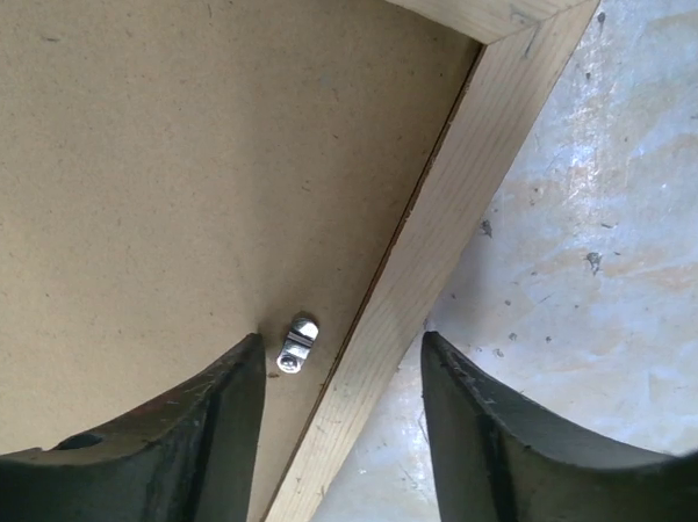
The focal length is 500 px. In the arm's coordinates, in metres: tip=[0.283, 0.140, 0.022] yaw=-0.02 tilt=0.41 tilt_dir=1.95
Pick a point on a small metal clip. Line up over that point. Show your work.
Small metal clip: pixel (303, 332)
Where the gripper would land: (345, 336)
Offset right in the picture ≈ -0.013 m
Offset up in the picture ≈ 0.001 m
Picture right, in the arm's axes = (cos(yaw), sin(yaw)) = (cos(-0.02), sin(-0.02)) = (1.000, -0.020)
Picture up, in the arm's axes = (-sin(yaw), cos(yaw)) = (0.020, 1.000)
Move = offset right × picture right + offset up × picture up = -0.013 × (1.000, -0.020) + 0.001 × (0.020, 1.000) = (-0.013, 0.001) m
Target = tip + move = (0.283, 0.140) + (-0.013, 0.001) = (0.270, 0.141) m
Length of the move = √((-0.013)² + 0.001²) = 0.013 m
Already lined up (within 0.02 m)? 0.013 < 0.02, so yes
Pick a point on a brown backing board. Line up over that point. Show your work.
Brown backing board: pixel (145, 152)
Where the gripper would land: (345, 336)
Offset right in the picture ≈ -0.053 m
Offset up in the picture ≈ 0.054 m
Picture right, in the arm's axes = (cos(yaw), sin(yaw)) = (cos(-0.02), sin(-0.02)) = (1.000, -0.020)
Picture up, in the arm's axes = (-sin(yaw), cos(yaw)) = (0.020, 1.000)
Move = offset right × picture right + offset up × picture up = -0.053 × (1.000, -0.020) + 0.054 × (0.020, 1.000) = (-0.052, 0.055) m
Target = tip + move = (0.283, 0.140) + (-0.052, 0.055) = (0.231, 0.195) m
Length of the move = √((-0.052)² + 0.055²) = 0.076 m
Already lined up (within 0.02 m)? 0.076 ≥ 0.02, so no
